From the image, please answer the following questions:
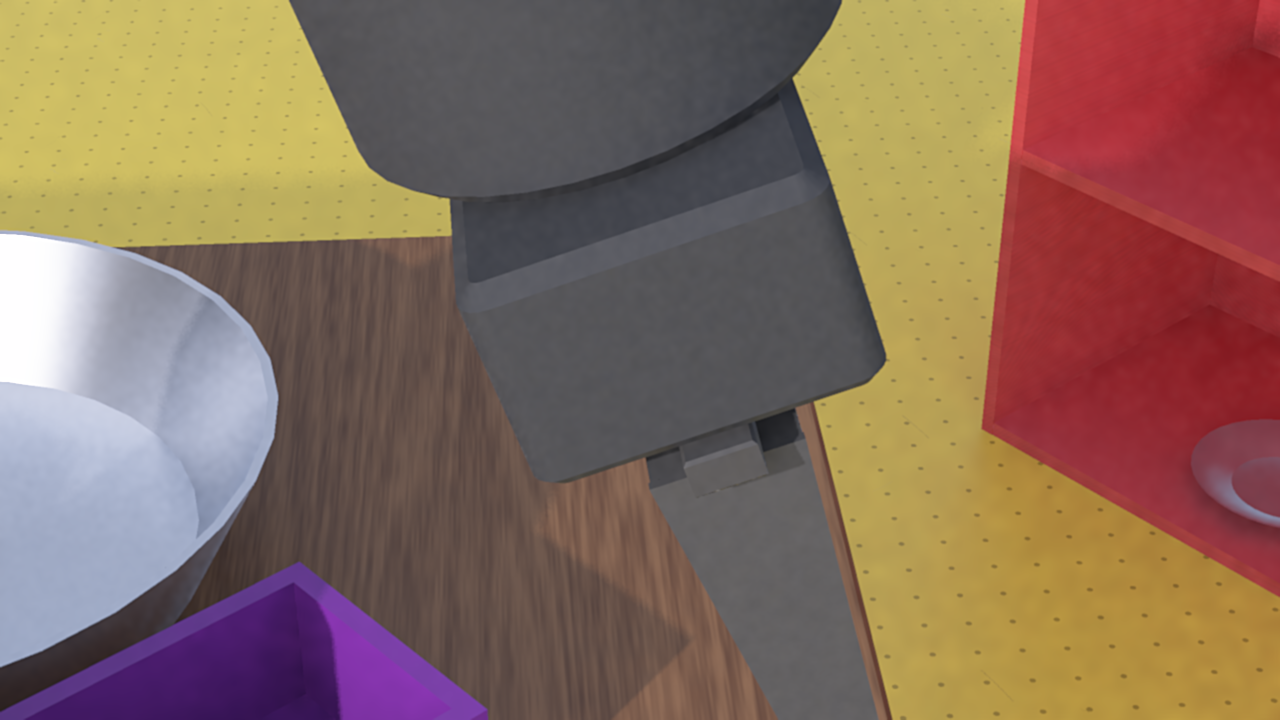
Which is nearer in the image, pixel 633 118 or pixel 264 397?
pixel 633 118

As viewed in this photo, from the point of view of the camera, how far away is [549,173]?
268mm

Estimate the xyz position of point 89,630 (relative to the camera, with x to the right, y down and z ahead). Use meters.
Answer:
(-0.137, 0.067, 0.536)

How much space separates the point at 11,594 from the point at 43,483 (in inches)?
2.12

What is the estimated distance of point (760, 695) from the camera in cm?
57.9

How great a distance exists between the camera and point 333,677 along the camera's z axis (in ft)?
1.829

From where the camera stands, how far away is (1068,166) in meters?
1.650

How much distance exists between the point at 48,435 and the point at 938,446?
3.970 feet

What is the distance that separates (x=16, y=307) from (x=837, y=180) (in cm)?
156.9

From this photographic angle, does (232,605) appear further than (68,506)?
No

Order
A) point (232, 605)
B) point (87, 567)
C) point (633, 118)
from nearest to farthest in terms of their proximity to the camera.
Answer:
point (633, 118) → point (232, 605) → point (87, 567)

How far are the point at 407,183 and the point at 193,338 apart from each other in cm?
40.5

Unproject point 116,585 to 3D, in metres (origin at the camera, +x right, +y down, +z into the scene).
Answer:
(-0.149, 0.064, 0.612)

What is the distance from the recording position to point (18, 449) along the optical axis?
2.196ft

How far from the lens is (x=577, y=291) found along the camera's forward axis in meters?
0.261

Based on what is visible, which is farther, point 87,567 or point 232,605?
point 87,567

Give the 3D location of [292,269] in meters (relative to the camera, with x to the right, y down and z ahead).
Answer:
(-0.125, -0.032, 0.772)

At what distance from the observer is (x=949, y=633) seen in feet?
5.244

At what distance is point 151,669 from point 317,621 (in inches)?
1.73

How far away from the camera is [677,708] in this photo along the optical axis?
0.574 m

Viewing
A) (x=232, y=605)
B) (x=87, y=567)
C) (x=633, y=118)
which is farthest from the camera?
(x=87, y=567)

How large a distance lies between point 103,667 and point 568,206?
299 millimetres

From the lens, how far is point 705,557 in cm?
29.4
